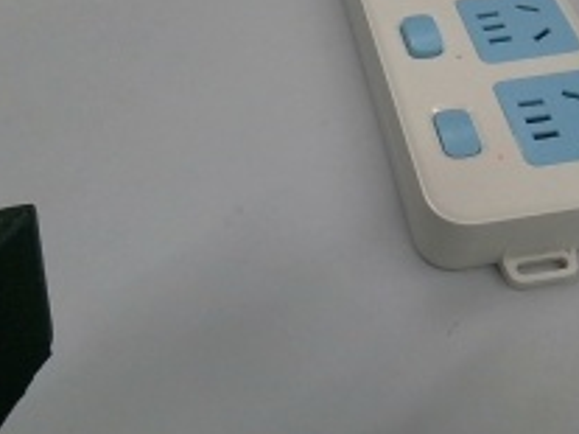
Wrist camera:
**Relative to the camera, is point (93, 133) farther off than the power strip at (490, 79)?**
Yes

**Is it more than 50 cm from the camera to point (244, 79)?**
No

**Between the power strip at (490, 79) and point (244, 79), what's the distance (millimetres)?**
Roughly 96 mm

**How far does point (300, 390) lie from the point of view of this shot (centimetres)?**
Roughly 17.3 cm

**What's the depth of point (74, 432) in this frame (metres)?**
Roughly 0.172 m

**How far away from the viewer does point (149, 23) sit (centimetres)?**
Roughly 26.3 cm

